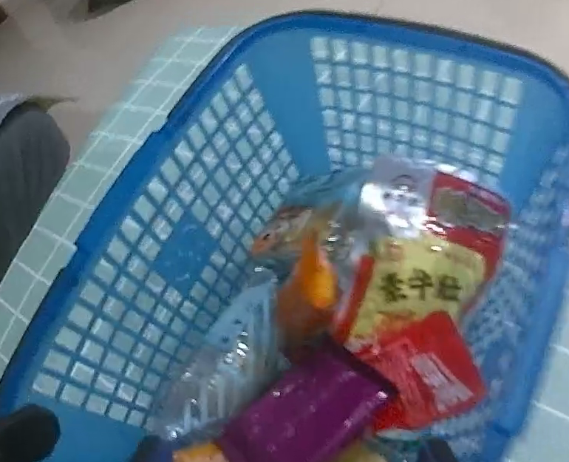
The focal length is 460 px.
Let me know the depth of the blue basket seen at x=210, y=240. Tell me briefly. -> About 24.5cm.
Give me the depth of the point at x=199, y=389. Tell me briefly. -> About 18.9cm from the camera.
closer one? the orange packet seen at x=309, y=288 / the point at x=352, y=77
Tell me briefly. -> The orange packet seen at x=309, y=288.
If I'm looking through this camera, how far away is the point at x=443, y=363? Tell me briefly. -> Approximately 17.6cm.
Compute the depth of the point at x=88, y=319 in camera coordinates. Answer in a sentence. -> That's 18.1cm.
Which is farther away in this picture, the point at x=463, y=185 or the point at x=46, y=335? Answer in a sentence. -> The point at x=463, y=185 is more distant.
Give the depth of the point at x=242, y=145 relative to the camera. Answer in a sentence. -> It's 24.8cm away.
